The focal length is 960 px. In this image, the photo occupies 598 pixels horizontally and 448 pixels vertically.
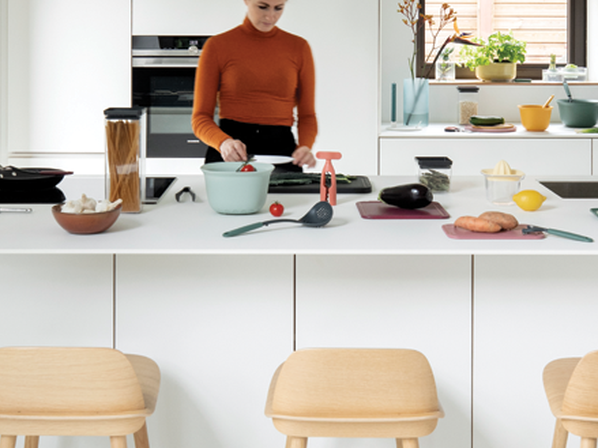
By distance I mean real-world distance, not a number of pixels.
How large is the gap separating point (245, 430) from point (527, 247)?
2.63ft

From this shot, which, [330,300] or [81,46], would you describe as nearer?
[330,300]

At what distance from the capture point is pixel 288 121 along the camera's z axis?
3406 millimetres

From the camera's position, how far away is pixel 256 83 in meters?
3.31

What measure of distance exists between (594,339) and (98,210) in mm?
1199

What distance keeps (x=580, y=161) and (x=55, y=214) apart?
301cm

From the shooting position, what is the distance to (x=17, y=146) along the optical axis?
447 cm

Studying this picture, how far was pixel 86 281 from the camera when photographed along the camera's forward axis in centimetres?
228

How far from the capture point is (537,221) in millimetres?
2379

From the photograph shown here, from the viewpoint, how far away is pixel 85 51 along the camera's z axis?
14.5 feet

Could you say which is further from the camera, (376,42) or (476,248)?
(376,42)

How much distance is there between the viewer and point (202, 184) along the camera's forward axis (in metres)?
3.03

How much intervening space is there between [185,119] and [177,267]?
2.26 meters

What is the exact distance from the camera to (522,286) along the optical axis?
229 centimetres

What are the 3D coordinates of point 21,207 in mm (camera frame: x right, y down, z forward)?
(-724, -43, 2493)

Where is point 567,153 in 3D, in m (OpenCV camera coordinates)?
(1.25, -0.33, 4.51)

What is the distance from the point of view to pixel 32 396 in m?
1.81

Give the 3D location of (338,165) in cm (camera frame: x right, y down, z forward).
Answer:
(19, -28, 454)

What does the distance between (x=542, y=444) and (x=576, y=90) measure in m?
3.23

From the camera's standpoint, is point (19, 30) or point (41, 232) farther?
point (19, 30)

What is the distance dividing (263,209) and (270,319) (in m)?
0.33
